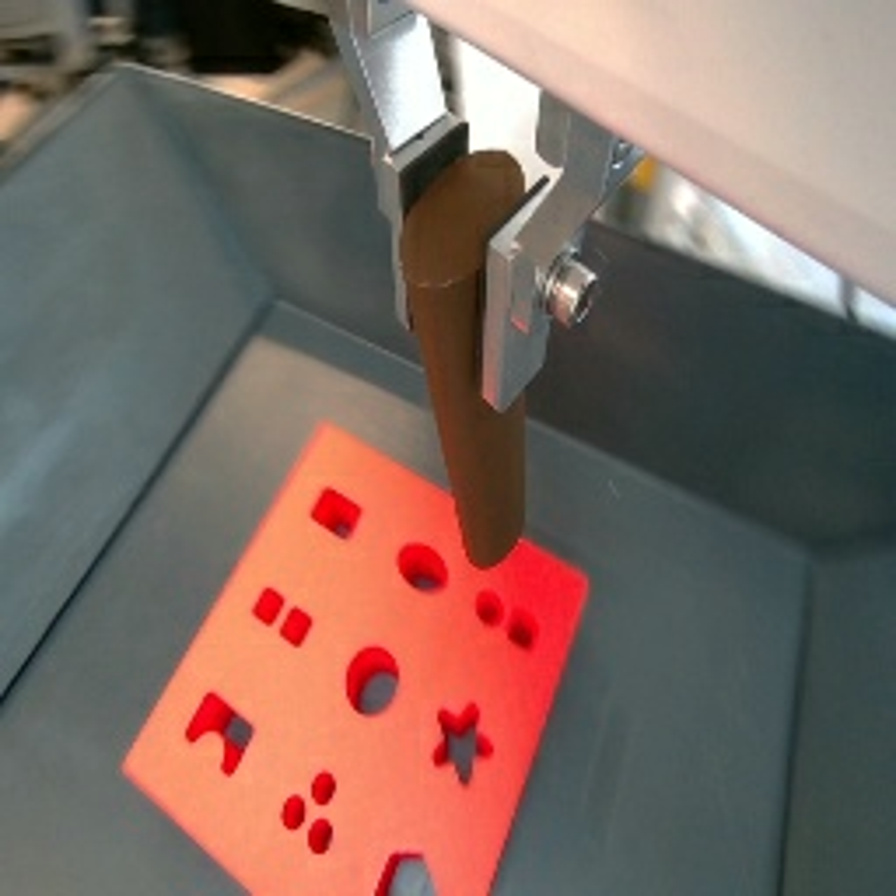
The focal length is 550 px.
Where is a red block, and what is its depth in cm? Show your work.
Location: (358, 698)
Edges: (210, 611), (519, 790)
Span in the image = sqrt((519 - 210)**2 + (790 - 611)**2) = 357 px
Physical span ~ 22.9 cm
Distance from the camera = focal length * physical span / span in the image = 550 * 22.9 / 357 = 35.3 cm
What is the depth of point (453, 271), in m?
0.122
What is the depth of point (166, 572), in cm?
45.4
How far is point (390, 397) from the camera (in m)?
0.517
